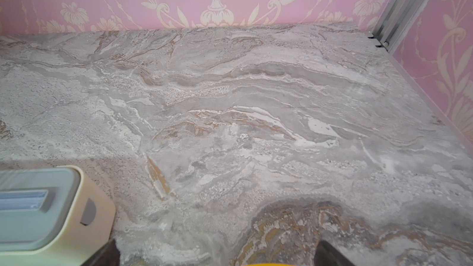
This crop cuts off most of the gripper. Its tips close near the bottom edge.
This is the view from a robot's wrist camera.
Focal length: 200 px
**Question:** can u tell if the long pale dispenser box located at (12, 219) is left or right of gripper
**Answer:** left

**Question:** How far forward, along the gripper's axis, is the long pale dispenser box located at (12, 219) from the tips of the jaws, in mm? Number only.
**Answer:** 23

